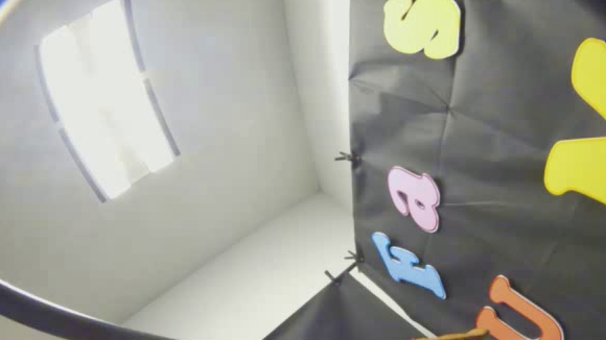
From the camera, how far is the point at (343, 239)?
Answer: approximately 236 cm
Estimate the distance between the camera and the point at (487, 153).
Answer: approximately 65 cm
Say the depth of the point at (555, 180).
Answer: approximately 50 cm
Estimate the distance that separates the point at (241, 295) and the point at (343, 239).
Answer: approximately 87 cm
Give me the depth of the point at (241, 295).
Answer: approximately 223 cm
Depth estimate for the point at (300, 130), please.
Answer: approximately 254 cm
